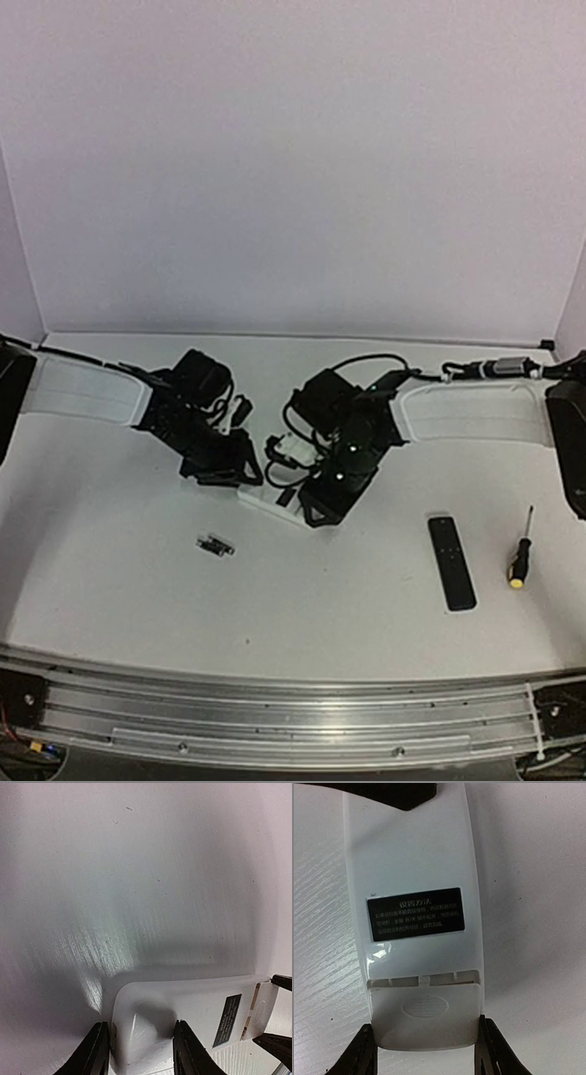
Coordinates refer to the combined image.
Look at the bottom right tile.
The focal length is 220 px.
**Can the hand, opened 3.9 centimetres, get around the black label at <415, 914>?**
yes

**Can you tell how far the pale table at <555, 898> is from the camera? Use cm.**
10.2 centimetres

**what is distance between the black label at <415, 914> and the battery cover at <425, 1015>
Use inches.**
1.7 inches

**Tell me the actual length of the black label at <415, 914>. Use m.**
0.037 metres

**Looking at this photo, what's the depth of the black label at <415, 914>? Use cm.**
8.5 centimetres

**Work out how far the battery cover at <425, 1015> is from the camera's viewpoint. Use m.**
0.087 metres

